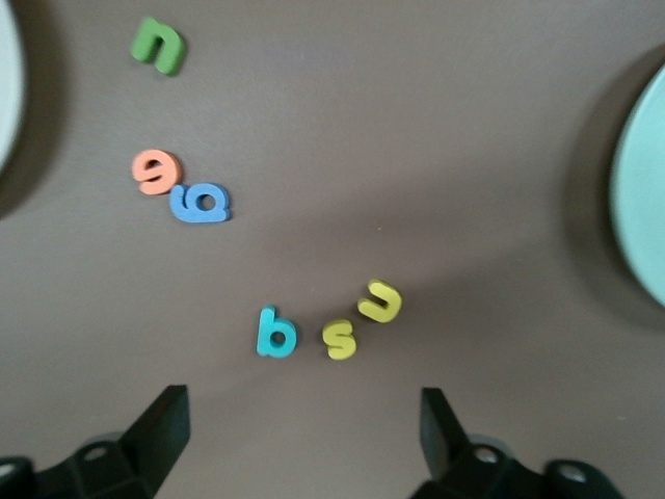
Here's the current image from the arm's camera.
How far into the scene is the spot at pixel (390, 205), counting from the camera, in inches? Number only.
10.1
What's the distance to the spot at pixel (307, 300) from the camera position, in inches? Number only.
10.4
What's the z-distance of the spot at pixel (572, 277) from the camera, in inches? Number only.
10.6
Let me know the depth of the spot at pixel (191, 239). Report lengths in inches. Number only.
10.0
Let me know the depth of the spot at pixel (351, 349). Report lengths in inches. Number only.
10.4
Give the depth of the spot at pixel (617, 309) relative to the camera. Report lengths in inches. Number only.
10.8
